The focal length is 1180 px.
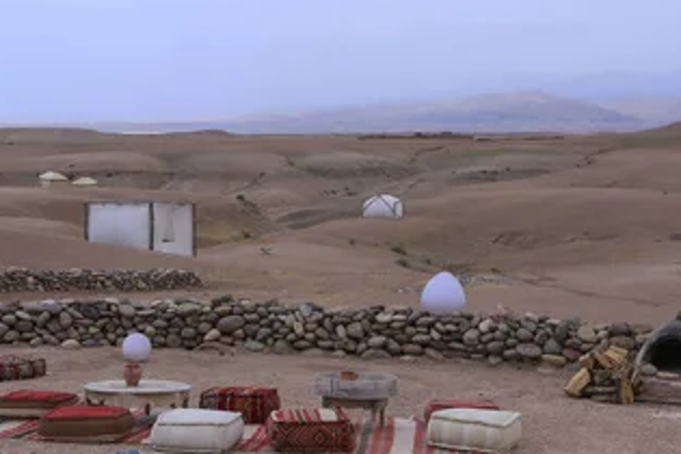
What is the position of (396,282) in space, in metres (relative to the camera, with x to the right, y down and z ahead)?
(1.03, 1.02, 21.78)

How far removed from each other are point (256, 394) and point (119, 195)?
31.8m

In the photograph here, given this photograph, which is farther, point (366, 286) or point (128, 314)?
point (366, 286)

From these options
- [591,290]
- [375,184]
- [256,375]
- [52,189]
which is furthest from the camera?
[375,184]

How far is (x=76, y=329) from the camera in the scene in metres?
14.2

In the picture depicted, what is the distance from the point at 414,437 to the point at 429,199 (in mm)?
34900

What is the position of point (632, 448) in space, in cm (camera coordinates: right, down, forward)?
(223, 169, 904)

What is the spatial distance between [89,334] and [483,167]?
149 feet

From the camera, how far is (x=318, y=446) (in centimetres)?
868

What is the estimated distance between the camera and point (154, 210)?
87.3 ft

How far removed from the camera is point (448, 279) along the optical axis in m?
13.7

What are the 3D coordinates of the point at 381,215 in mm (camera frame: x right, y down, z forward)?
(1331, -385, 38344)

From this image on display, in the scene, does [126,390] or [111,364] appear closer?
[126,390]

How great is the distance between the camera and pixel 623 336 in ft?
40.0

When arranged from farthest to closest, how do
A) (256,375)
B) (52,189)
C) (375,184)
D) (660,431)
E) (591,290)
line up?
(375,184) > (52,189) > (591,290) > (256,375) > (660,431)

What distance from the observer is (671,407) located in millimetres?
10732

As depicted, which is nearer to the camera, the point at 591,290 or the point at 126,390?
the point at 126,390

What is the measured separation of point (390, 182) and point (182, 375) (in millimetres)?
44848

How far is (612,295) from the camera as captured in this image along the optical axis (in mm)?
19225

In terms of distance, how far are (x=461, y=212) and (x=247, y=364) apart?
87.3 feet

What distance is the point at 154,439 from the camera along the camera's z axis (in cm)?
881

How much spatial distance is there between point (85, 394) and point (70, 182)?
37.2m

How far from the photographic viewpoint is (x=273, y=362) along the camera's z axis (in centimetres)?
1324
